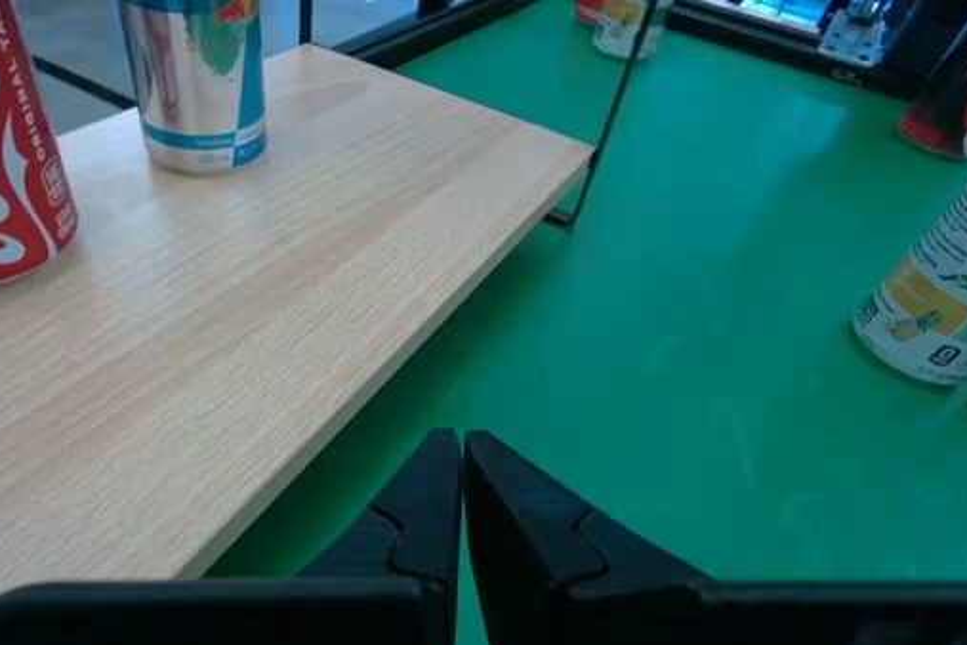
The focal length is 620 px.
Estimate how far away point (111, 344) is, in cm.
19.2
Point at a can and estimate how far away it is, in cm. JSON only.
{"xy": [191, 37], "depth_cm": 23.3}
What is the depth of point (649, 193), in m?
0.408
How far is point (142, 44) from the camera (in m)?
0.235
